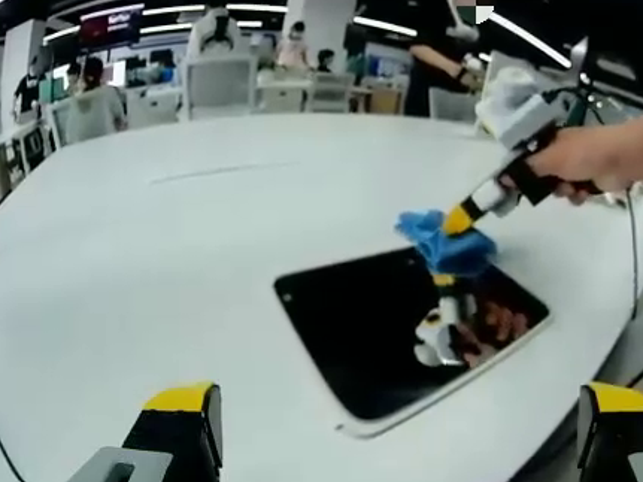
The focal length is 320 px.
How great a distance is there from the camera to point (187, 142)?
2.462 ft

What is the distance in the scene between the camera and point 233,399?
0.184m

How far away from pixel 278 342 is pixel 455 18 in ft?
5.932

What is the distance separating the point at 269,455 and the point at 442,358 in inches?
5.52

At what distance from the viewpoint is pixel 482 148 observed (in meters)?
0.951

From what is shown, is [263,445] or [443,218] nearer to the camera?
[263,445]

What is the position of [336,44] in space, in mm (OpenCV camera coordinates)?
(94, -3724, 5201)

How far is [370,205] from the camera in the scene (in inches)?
17.75

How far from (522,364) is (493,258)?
0.165 metres

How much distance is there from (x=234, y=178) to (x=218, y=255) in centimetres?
23.4

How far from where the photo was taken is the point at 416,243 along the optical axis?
350mm

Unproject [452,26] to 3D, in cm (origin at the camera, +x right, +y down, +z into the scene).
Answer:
(63.1, -117.3, 131.0)

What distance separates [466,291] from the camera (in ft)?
0.913

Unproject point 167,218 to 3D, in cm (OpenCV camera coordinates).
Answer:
(-20.8, -3.0, 38.9)

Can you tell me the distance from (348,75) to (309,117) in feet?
7.262

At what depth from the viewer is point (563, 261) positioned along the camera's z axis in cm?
34.1

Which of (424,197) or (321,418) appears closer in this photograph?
(321,418)

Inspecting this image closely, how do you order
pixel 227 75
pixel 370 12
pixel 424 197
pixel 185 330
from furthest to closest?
pixel 370 12
pixel 227 75
pixel 424 197
pixel 185 330

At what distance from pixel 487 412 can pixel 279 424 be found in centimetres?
13.8

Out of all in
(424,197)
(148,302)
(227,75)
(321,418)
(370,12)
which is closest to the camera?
(321,418)

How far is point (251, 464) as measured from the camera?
14.5 centimetres

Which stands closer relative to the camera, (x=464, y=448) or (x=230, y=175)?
(x=464, y=448)

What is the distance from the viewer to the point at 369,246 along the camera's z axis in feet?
1.153
